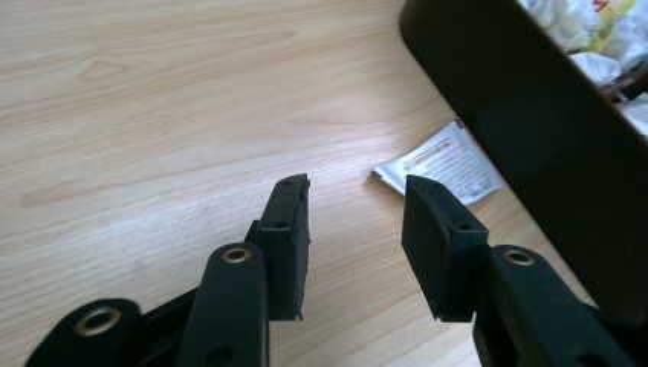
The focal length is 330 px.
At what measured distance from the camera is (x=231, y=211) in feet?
0.476

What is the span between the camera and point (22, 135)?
141mm

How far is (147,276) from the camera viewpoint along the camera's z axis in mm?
128

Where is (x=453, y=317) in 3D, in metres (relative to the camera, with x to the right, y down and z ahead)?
(0.031, 0.032, 0.077)

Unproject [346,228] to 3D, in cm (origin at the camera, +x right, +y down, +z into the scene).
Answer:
(1.1, 2.1, 15.2)

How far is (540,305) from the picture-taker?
0.056 m

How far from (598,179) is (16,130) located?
0.248 metres

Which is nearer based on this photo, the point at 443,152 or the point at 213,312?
the point at 213,312

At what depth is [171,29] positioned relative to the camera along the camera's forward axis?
0.586 feet

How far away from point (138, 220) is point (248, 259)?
0.091m

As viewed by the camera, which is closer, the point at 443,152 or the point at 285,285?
the point at 285,285

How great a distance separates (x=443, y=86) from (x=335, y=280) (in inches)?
5.06

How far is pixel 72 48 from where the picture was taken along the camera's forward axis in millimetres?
162

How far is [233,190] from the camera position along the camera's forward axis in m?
0.149

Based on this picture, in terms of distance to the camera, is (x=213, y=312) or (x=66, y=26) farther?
(x=66, y=26)

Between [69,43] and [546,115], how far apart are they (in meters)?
0.229

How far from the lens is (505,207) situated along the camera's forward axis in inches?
6.87

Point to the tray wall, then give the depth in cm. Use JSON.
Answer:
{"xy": [528, 130], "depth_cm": 15.7}
